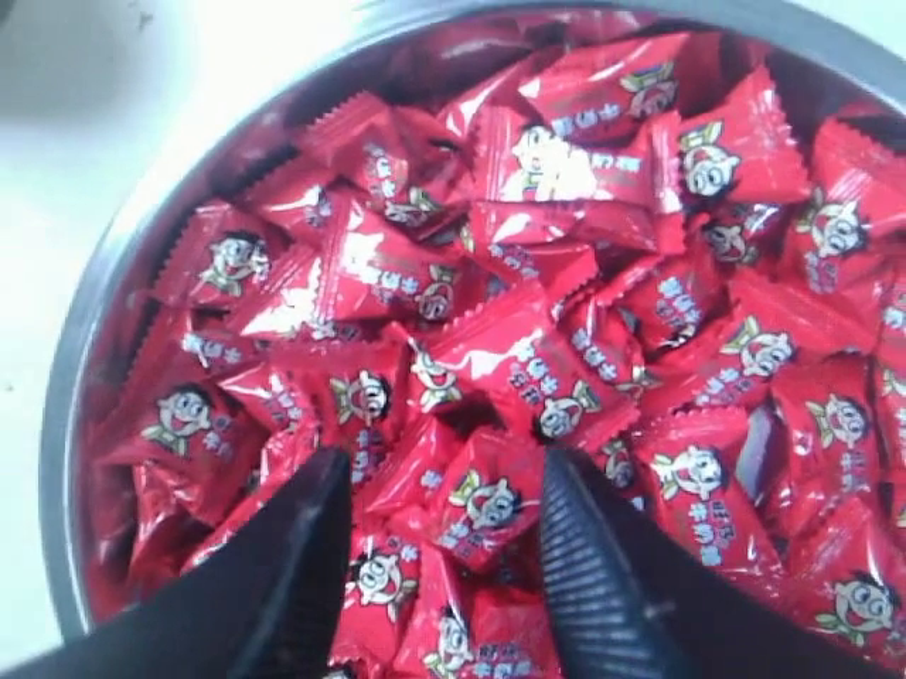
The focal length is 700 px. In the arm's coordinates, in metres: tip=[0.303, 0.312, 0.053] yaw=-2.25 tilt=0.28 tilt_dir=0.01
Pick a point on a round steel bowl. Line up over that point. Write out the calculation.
Round steel bowl: at (85, 355)
Where the gripper would land: (470, 442)
Offset right in the image ≈ -0.088 m
Offset up in the image ≈ 0.014 m
Image right, in the arm's axes = (cos(yaw), sin(yaw)) = (cos(-2.25), sin(-2.25)) = (-0.628, -0.778)
Image up, in the arm's axes = (-sin(yaw), cos(yaw)) = (0.778, -0.628)
Move = offset right * image right + offset up * image up = -0.088 * (-0.628, -0.778) + 0.014 * (0.778, -0.628) = (0.066, 0.060) m
Goal = tip + move = (0.303, 0.312) + (0.066, 0.060) = (0.369, 0.372) m
Distance to move = sqrt(0.066^2 + 0.060^2) = 0.089 m
Lined up before the move (within 0.02 m)? 0.089 >= 0.02, so no
